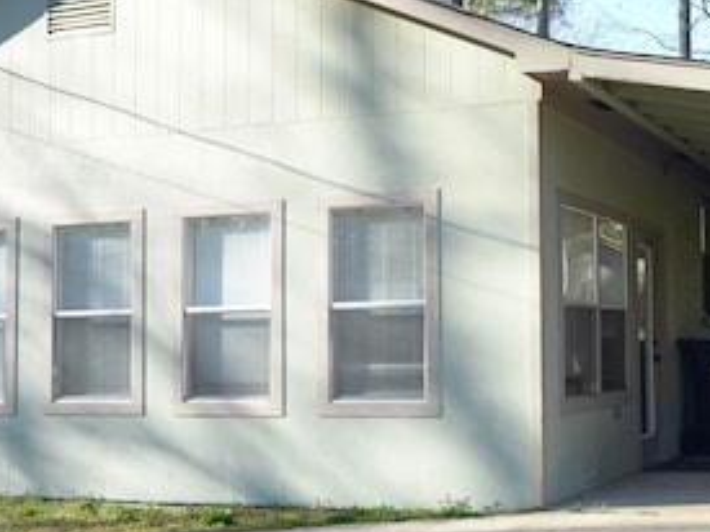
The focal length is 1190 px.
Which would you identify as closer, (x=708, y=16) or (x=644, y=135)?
(x=644, y=135)

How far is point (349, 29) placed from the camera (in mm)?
8334

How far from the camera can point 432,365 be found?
7860 millimetres

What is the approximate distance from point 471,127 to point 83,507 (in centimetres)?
391

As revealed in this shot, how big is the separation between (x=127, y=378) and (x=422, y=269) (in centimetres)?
257

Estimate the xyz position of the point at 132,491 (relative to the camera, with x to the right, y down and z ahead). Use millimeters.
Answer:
(-1632, 1676, 9026)

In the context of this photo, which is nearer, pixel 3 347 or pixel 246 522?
pixel 246 522

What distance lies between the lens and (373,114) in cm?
821

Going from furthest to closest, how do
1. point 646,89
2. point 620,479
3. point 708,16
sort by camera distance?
point 708,16 → point 620,479 → point 646,89

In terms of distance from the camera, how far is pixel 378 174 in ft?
26.8

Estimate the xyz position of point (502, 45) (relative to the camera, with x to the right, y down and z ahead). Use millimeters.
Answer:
(935, -1402, 7462)

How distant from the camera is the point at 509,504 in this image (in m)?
7.57

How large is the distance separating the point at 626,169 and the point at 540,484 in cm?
309

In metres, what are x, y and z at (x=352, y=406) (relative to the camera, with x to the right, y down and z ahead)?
(-0.01, 0.95, 8.07)

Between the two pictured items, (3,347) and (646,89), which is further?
(3,347)

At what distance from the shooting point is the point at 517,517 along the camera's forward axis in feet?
24.1

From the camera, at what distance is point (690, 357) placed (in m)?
10.7

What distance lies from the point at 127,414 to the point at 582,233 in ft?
11.9

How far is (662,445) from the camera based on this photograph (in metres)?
10.1

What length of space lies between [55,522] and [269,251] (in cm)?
232

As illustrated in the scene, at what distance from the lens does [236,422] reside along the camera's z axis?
860 centimetres

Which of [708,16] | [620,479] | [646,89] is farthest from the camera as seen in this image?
[708,16]

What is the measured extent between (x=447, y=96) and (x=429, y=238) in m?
0.96
